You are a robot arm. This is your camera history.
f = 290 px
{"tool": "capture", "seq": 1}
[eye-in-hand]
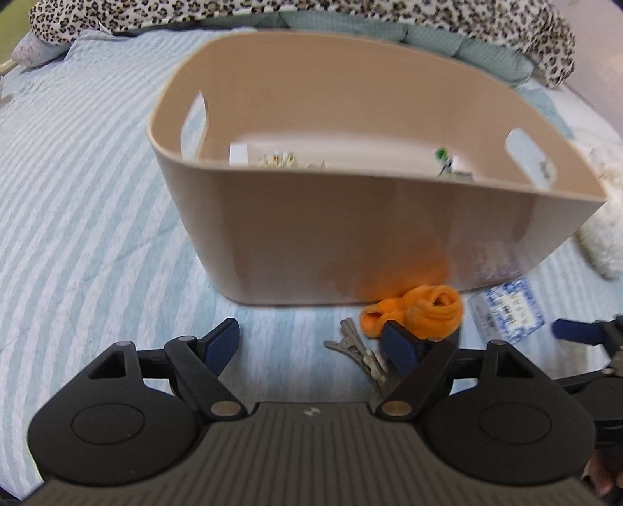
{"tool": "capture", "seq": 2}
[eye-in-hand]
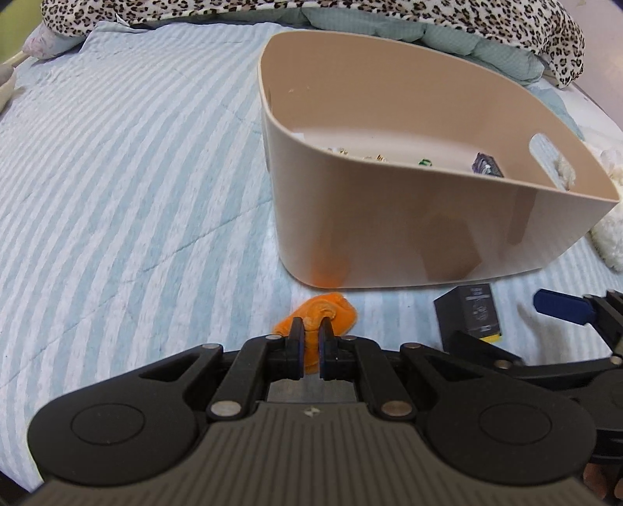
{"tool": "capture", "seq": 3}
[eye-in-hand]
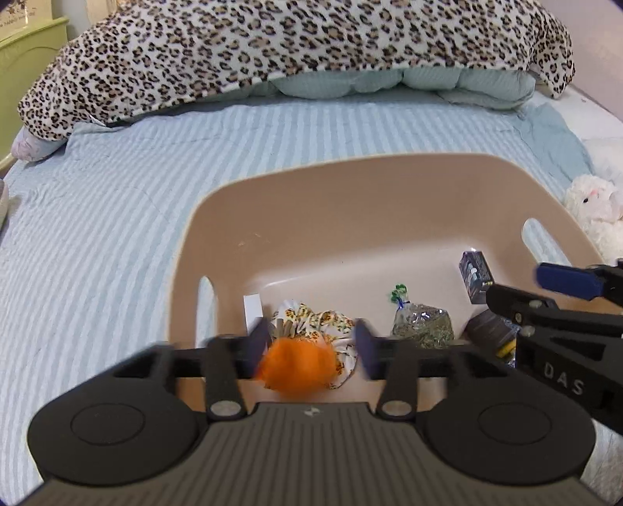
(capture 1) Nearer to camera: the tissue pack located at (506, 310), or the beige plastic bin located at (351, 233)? the beige plastic bin
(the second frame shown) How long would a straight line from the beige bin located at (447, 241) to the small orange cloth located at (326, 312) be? 75 millimeters
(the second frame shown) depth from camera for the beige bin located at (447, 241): 139 millimeters
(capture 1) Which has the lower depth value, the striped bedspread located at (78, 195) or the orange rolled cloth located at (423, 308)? the orange rolled cloth
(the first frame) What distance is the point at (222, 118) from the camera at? 217 millimeters
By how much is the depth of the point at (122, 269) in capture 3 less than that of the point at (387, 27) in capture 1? 219 millimeters
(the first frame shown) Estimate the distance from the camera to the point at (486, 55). 506 millimeters
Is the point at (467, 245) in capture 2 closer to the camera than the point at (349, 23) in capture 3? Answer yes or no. yes
